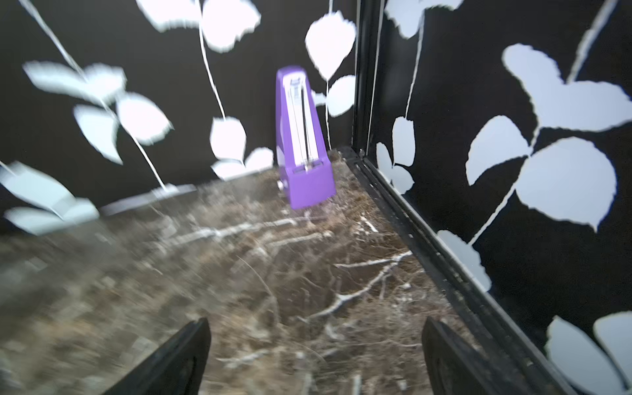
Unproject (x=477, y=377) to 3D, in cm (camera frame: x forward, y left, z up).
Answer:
(6.4, -4.8, -4.7)

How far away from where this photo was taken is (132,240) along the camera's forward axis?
15.47 inches

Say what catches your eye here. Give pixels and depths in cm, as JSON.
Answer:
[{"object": "small purple upright box", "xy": [304, 147], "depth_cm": 34.8}]

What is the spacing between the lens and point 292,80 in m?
0.299

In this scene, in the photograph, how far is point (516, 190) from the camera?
26.4 cm

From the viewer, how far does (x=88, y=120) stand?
36.6cm

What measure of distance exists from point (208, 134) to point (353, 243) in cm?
33.7

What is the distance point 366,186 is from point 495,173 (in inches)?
8.18

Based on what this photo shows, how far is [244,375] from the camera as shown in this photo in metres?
0.248

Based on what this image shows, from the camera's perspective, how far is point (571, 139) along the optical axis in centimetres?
20.7

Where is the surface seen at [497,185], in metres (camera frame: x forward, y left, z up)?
(0.284, -0.236, 0.019)

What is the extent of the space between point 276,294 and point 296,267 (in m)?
0.046

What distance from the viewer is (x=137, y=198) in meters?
0.469

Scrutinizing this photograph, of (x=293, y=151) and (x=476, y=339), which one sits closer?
(x=476, y=339)

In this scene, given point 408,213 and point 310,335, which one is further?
point 408,213

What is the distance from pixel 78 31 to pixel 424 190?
1.882 feet

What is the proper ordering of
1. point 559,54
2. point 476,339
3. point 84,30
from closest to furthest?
point 559,54, point 476,339, point 84,30

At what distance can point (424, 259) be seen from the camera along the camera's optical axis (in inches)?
12.98
